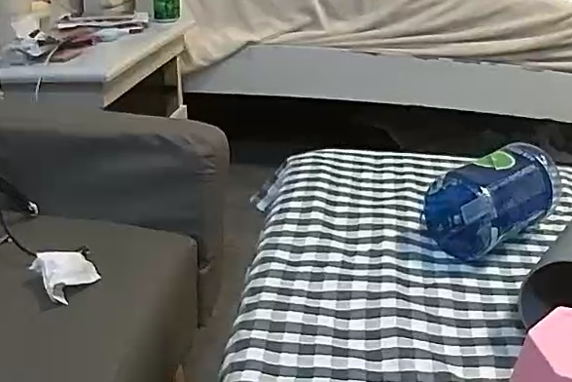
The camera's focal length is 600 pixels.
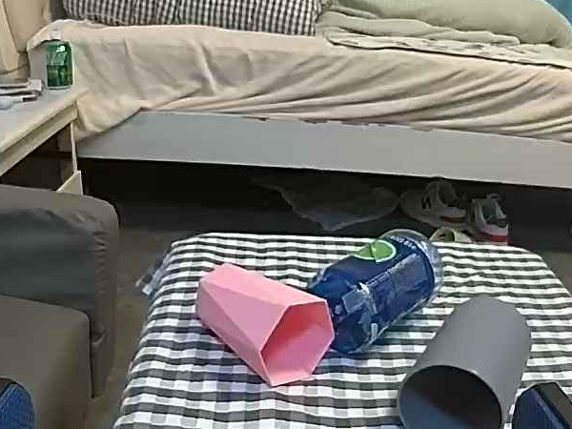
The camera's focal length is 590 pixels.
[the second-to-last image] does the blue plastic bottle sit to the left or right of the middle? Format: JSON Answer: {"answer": "right"}
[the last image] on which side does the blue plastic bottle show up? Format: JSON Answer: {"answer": "right"}
